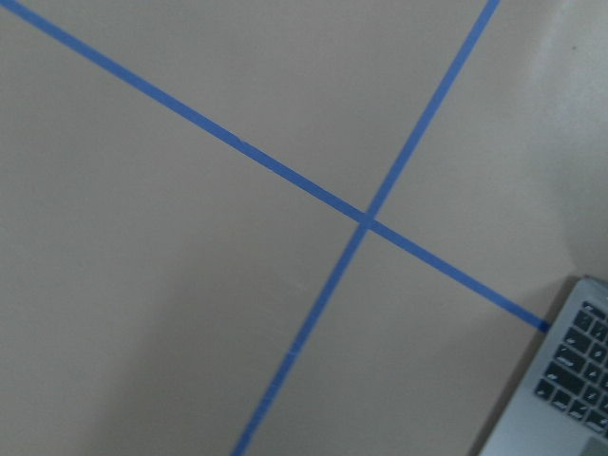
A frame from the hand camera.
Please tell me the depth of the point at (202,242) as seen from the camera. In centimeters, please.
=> 38.9 centimeters
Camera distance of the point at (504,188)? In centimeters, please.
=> 41.2 centimeters
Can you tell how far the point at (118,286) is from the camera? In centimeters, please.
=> 38.3 centimeters
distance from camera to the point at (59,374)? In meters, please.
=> 0.379 meters
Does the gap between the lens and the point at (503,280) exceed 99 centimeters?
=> no
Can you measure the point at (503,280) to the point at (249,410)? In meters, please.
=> 0.261 meters
